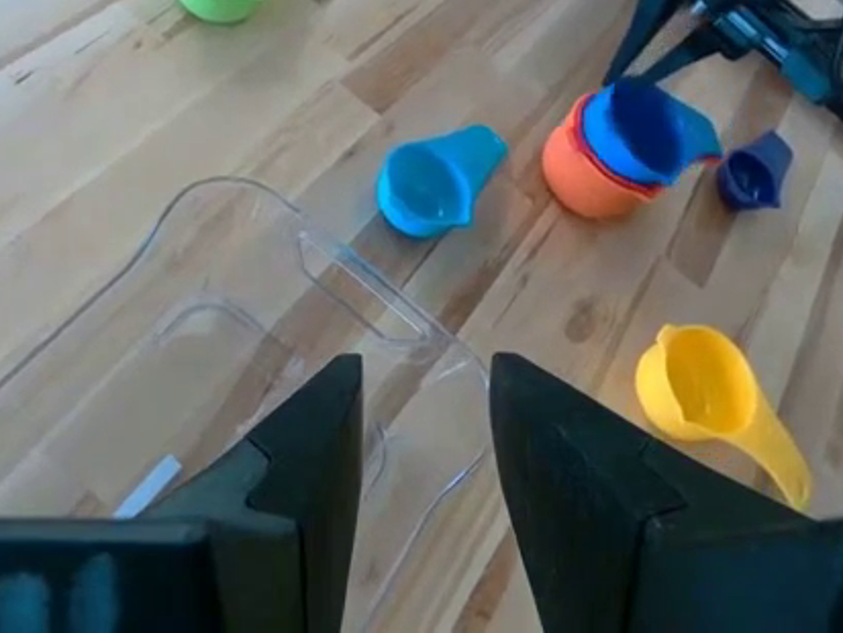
To be horizontally centred in the photo, the yellow measuring cup located at (703, 399) would need to move left.
Going from the yellow measuring cup located at (703, 399) to the cyan cup located at (435, 174) in camera left/right, up/down and forward/back terms: 177mm left, 149mm up and 3mm forward.
